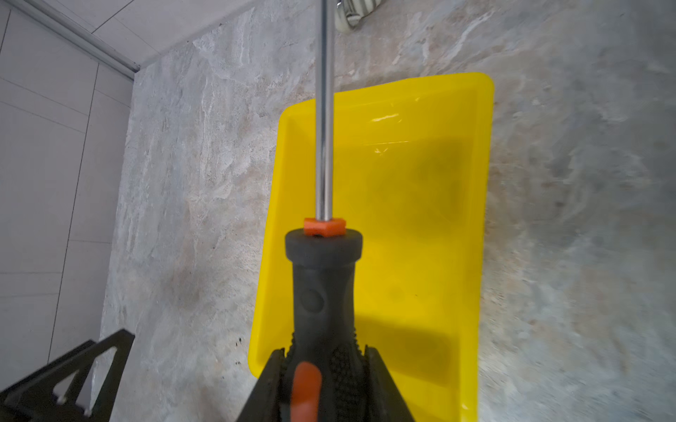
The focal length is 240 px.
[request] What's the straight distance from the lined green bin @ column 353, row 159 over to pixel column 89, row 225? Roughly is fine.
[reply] not in view
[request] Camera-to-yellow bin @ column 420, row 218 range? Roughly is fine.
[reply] around 0.24 m
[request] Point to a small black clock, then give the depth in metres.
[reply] no small black clock in this image
